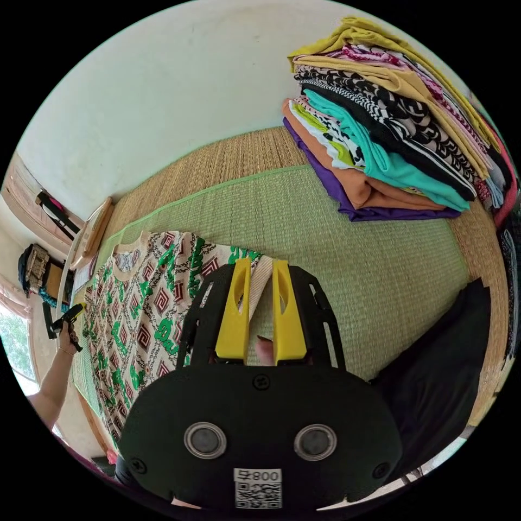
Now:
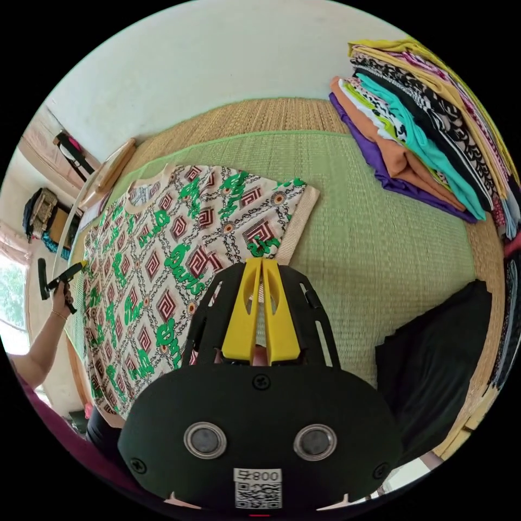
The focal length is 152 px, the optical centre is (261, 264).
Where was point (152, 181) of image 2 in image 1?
[132, 248]
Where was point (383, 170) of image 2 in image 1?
[347, 204]
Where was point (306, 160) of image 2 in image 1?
[266, 211]
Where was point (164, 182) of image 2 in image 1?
[143, 250]
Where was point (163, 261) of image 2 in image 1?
[153, 334]
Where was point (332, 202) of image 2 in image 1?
[296, 256]
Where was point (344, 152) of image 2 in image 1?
[304, 189]
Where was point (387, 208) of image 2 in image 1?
[357, 244]
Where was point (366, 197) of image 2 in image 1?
[332, 240]
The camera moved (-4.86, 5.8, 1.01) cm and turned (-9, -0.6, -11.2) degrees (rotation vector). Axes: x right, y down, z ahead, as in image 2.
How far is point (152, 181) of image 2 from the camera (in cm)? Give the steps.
Match in image 1: (132, 248)
Lens distortion: too large to triangulate
Depth by eye ≈ 31.6 cm
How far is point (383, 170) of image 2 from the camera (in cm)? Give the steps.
Match in image 1: (347, 204)
Lens distortion: too large to triangulate
Depth by eye ≈ 16.3 cm
